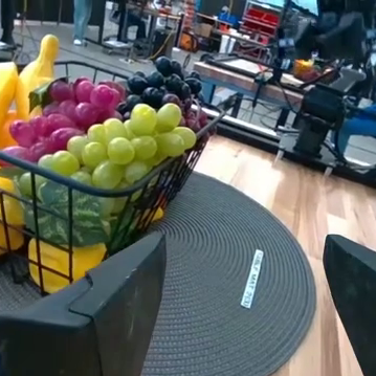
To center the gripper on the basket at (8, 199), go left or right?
Easy: left.
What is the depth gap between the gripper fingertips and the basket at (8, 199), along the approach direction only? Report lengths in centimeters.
Approximately 11.5 cm.
